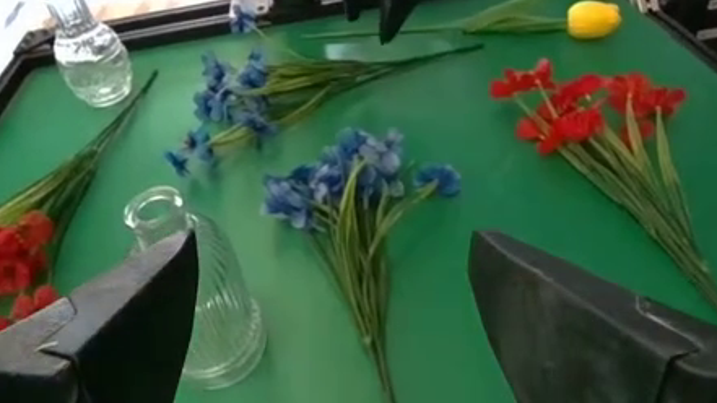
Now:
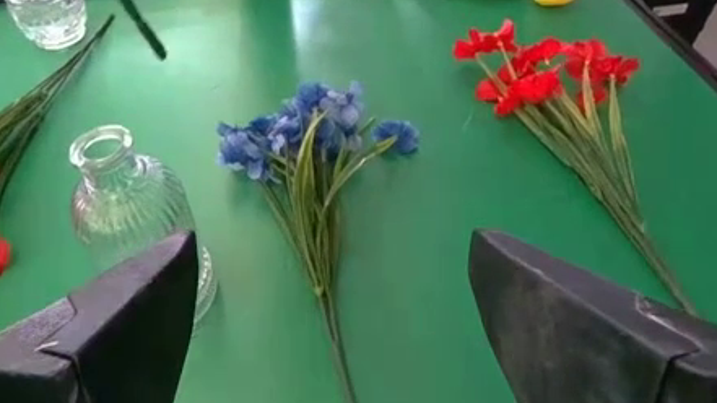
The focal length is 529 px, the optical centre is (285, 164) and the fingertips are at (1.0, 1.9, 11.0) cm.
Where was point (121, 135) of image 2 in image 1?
[171, 196]
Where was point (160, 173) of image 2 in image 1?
[209, 231]
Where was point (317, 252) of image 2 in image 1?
[364, 301]
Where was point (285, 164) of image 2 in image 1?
[328, 213]
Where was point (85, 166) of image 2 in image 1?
[138, 227]
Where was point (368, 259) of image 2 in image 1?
[415, 304]
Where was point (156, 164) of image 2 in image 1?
[206, 223]
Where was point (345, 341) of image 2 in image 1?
[397, 391]
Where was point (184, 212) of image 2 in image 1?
[232, 265]
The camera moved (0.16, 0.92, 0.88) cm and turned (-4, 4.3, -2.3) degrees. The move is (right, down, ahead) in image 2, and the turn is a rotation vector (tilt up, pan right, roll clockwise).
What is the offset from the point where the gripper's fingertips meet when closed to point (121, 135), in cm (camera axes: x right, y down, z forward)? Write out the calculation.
In image 1: (171, 196)
Lens distortion: small
Without the rotation = (171, 196) rotated by (4, -4.3, 2.3) degrees = (128, 154)
Shift in y = 154 - 135 = 19 px
Pixels from centre = 154 - 164 = -10 px
Depth = (focal length * move down - pixels from centre * move ahead) / shift = (529 * 0.92 - (-10) * 0.88) / 19 = (486.68 - (-8.8)) / 19 = 495.48 / 19 = 26.1 cm
Right of the camera = (x - centre x) * depth / focal length = (121 - 285) * 26.1 / 529 = -8.1 cm
Down from the camera = (y - centre y) * depth / focal length = (135 - 164) * 26.1 / 529 = -1.4 cm
From the fingertips = (right, down, depth) - fingertips = (-8.1, -1.4, 26.1) - (1.0, 1.9, 11.0) = (-9.1, -3.3, 15.1) cm
Between the fingers? no
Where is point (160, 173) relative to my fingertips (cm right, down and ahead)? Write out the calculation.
In image 1: (209, 231)
Lens distortion: small, but the shift is too small to rely on once the turn is undone
Depth by eye: about 27.7 cm
Right of the camera = (x - centre x) * depth / focal length = (160 - 285) * 27.7 / 529 = -6.5 cm
Down from the camera = (y - centre y) * depth / focal length = (173 - 164) * 27.7 / 529 = 0.5 cm
From the fingertips = (right, down, depth) - fingertips = (-6.5, 0.5, 27.7) - (1.0, 1.9, 11.0) = (-7.5, -1.4, 16.7) cm
Between the fingers? no
